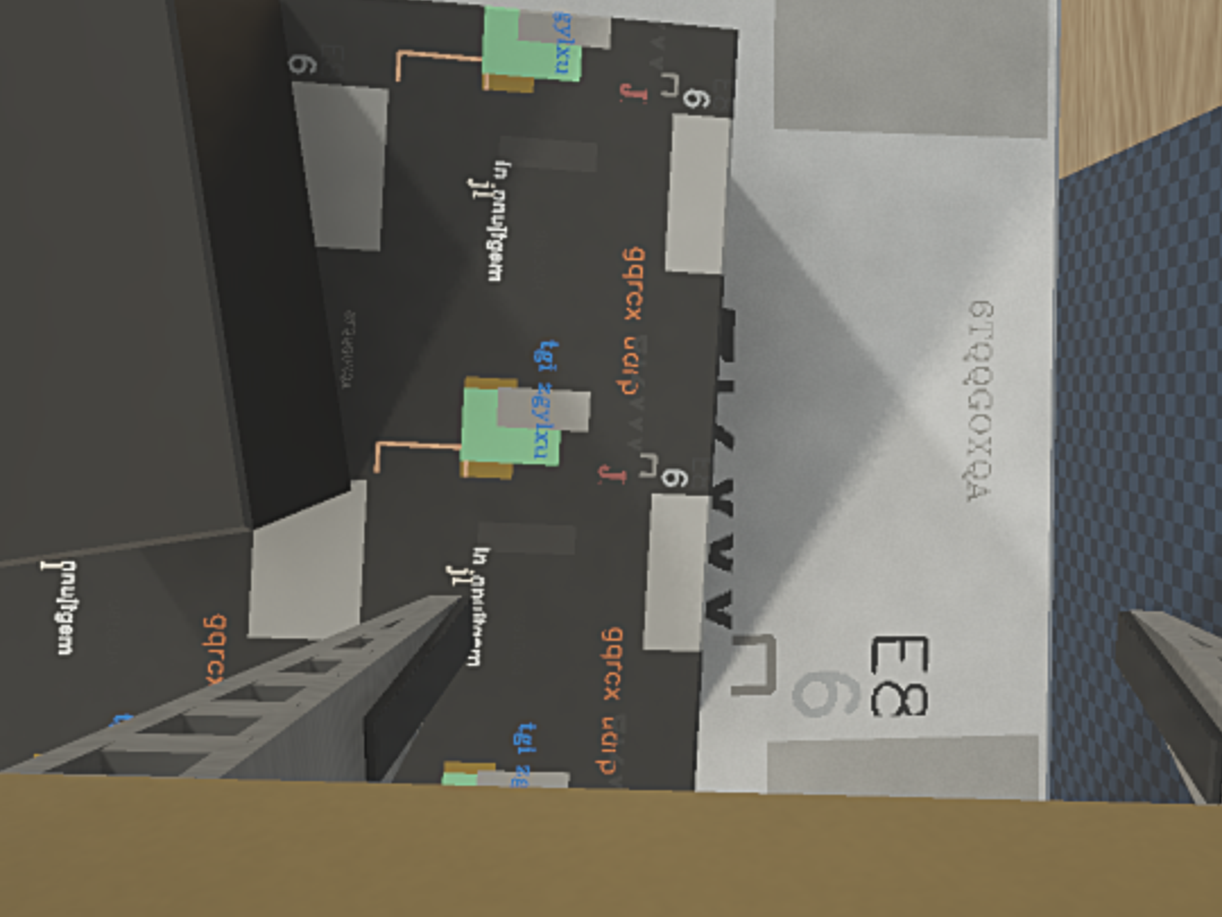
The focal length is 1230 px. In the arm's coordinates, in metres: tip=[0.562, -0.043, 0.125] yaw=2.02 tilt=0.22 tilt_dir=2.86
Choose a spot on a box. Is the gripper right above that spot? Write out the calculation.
Box: pixel (465, 410)
Going straight down, the gripper lands at: (703, 503)
Error right in the image ≈ -0.051 m
Error up in the image ≈ 0.026 m
Image right, in the arm's axes = (cos(yaw), sin(yaw)) = (cos(2.02), sin(2.02)) = (-0.434, 0.901)
Image up, in the arm's axes = (-sin(yaw), cos(yaw)) = (-0.901, -0.434)
Move = error right × image right + error up × image up = -0.051 × (-0.434, 0.901) + 0.026 × (-0.901, -0.434) = (-0.001, -0.057) m
Target = tip + move = (0.562, -0.043) + (-0.001, -0.057) = (0.561, -0.100) m
Distance to move = √((-0.001)² + (-0.057)²) = 0.057 m
Lined up (within 0.02 m)? 0.057 ≥ 0.02, so no
